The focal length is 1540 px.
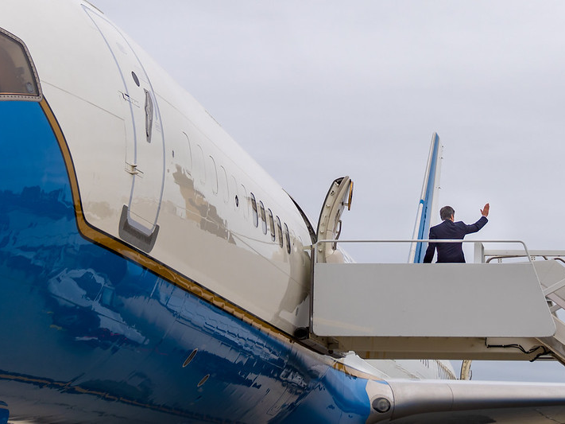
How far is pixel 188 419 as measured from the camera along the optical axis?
12.9 meters

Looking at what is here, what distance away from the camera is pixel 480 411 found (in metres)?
22.3

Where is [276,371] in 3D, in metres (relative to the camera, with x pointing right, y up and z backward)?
(-0.06, -1.58, -15.20)

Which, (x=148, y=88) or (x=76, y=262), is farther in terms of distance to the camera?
(x=148, y=88)

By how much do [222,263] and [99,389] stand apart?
254cm

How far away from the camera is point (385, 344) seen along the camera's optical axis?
51.8 ft

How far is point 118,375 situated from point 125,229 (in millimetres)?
1138

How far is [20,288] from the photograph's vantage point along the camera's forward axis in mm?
7458

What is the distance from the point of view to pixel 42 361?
819 centimetres

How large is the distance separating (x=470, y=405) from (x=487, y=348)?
6.32 m

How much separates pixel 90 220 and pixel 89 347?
2.74ft

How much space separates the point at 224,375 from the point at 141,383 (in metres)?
2.49

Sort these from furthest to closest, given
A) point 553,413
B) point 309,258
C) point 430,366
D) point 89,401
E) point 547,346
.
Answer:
1. point 430,366
2. point 553,413
3. point 309,258
4. point 547,346
5. point 89,401

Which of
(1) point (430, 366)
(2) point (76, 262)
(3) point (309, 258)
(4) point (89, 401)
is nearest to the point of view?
(2) point (76, 262)

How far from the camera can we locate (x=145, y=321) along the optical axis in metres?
9.64

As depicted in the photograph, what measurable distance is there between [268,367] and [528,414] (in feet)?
30.5

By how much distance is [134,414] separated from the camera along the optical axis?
10932mm

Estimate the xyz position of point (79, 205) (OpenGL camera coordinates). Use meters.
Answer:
(-1.07, 0.03, -8.13)

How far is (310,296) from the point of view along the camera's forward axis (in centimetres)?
1576

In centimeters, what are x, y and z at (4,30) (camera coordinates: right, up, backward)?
(-145, 94, -799)

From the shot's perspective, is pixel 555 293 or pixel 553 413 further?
pixel 553 413

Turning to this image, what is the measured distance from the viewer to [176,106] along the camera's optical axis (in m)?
11.6

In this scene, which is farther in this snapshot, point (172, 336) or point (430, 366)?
point (430, 366)
